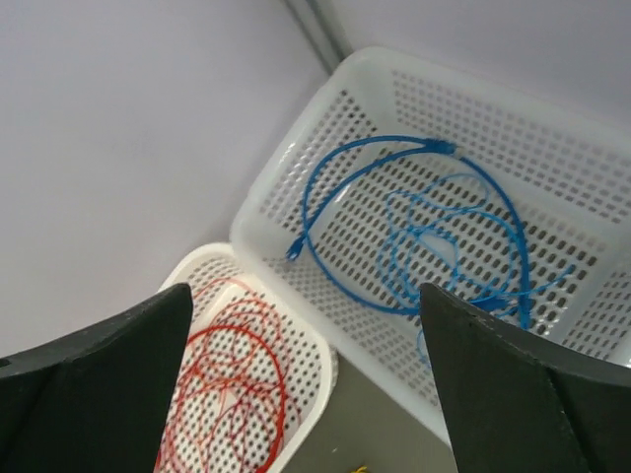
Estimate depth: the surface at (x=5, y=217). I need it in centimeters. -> ~30.7 centimetres
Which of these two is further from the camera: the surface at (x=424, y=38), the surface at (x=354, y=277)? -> the surface at (x=354, y=277)
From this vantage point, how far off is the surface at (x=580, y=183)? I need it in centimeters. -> ~34.0 centimetres
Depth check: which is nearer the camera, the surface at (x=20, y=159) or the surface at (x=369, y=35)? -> the surface at (x=20, y=159)
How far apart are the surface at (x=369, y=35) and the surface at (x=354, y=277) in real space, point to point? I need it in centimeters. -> ~25.8 centimetres
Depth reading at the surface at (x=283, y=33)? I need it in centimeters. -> ~39.5 centimetres
